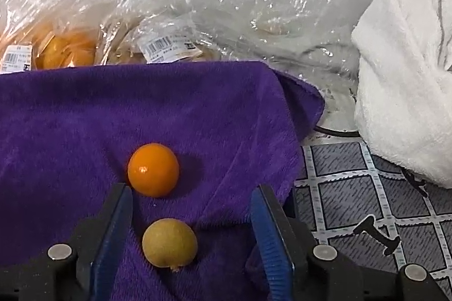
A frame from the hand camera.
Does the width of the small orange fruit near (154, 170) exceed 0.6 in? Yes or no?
yes
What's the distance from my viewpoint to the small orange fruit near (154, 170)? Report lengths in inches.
The depth of the small orange fruit near (154, 170) is 7.1 in.
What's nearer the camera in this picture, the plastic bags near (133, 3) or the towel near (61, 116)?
Of the plastic bags near (133, 3) and the towel near (61, 116), the camera is closer to the towel.
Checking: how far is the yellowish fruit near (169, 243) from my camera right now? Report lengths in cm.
Looking through the camera, the yellowish fruit near (169, 243) is about 14.5 cm away.
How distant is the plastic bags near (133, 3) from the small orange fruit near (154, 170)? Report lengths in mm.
Going straight from the small orange fruit near (154, 170) to the plastic bags near (133, 3) covers 211 mm.
